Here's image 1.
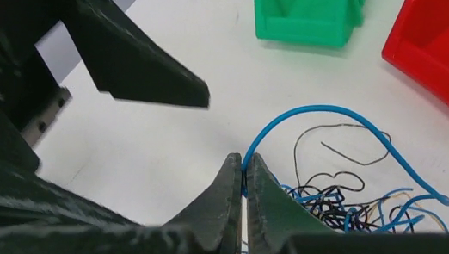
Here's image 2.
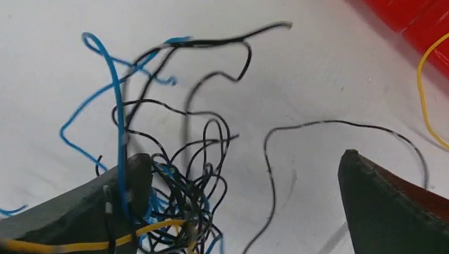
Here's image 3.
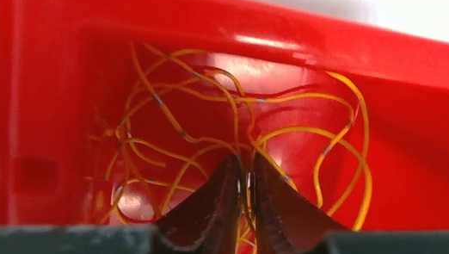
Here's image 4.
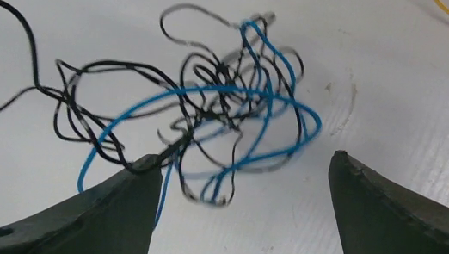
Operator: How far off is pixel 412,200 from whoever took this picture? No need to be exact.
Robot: The range from the camera to pixel 412,200 is 4 in.
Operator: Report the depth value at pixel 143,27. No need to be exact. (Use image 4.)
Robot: Pixel 143,27 lies at roughly 11 in from the camera.
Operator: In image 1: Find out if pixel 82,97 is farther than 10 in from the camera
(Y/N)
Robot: Y
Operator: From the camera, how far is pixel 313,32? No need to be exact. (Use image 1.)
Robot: From where the picture was taken, pixel 313,32 is about 17 in away.
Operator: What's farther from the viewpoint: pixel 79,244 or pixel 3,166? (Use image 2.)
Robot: Of pixel 79,244 and pixel 3,166, the more distant from the viewpoint is pixel 3,166.
